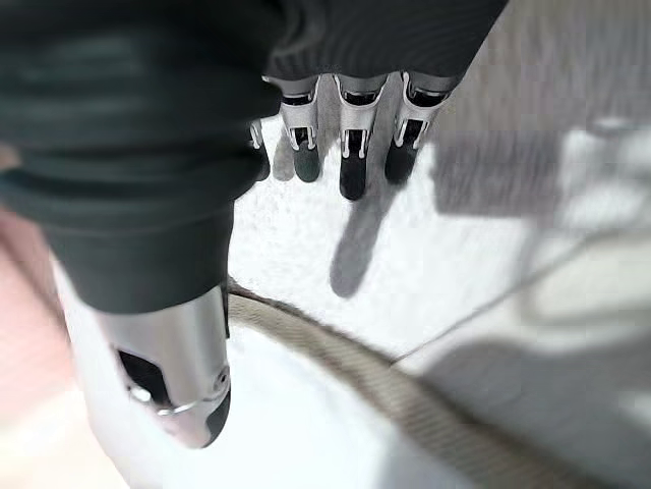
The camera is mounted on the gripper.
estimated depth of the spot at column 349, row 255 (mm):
195
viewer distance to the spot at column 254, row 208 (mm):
230
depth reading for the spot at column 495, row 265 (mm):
149
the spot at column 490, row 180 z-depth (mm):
141
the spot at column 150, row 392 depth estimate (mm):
73
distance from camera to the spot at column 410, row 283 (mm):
176
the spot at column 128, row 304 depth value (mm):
60
